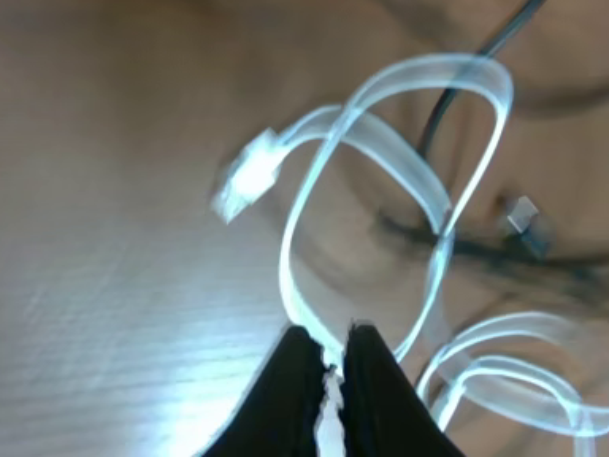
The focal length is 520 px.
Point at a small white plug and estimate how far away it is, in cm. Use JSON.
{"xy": [252, 172], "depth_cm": 20.8}
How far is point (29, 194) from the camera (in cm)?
18.5
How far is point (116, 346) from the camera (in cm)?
19.8
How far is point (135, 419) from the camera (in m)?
0.202
